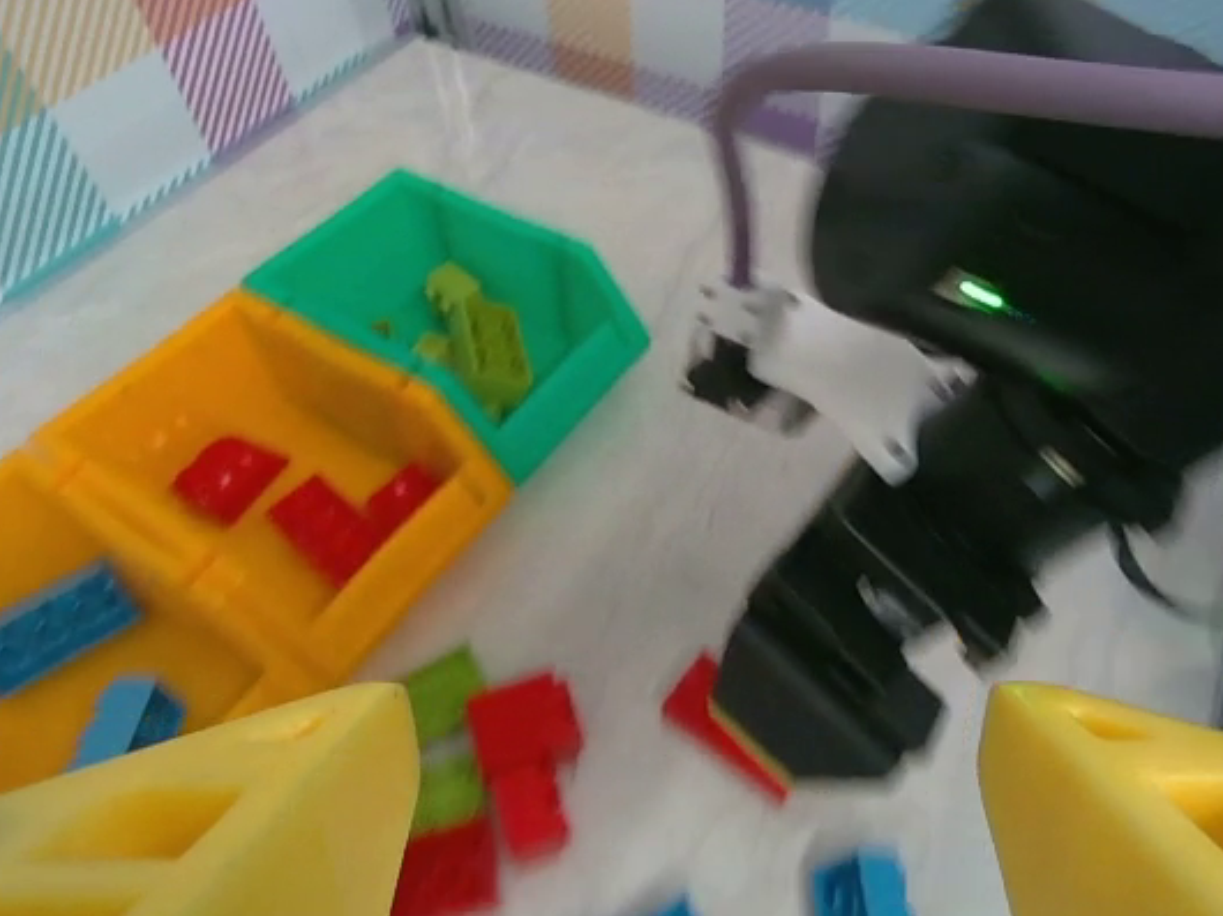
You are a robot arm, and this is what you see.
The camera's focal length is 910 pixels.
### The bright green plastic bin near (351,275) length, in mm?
Somewhere around 184 mm.

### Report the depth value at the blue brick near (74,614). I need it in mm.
Looks like 405 mm.

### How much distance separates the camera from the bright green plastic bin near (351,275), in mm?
I'd estimate 522 mm.

